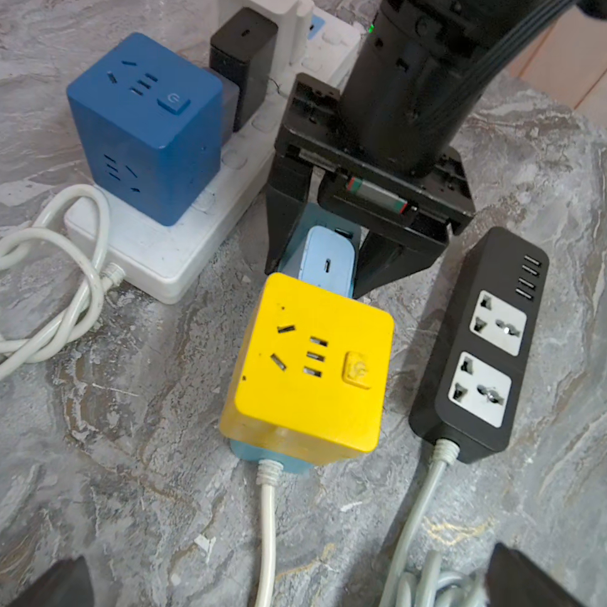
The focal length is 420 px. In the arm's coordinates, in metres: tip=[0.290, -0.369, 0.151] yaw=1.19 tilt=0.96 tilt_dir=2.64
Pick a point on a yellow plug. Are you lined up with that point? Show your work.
Yellow plug: pixel (308, 381)
Where the gripper would land if it went straight down: (243, 569)
Error right in the image ~ 0.017 m
Error up in the image ~ 0.063 m
Image right, in the arm's axes = (cos(yaw), sin(yaw)) = (cos(1.19), sin(1.19)) = (0.372, 0.928)
Image up, in the arm's axes = (-sin(yaw), cos(yaw)) = (-0.928, 0.372)
Move = error right * image right + error up * image up = 0.017 * (0.372, 0.928) + 0.063 * (-0.928, 0.372) = (-0.052, 0.039) m
Target = tip + move = (0.290, -0.369) + (-0.052, 0.039) = (0.238, -0.330) m
Length of the move = sqrt((-0.052)**2 + 0.039**2) = 0.065 m
Lined up (within 0.02 m)? 0.065 >= 0.02, so no
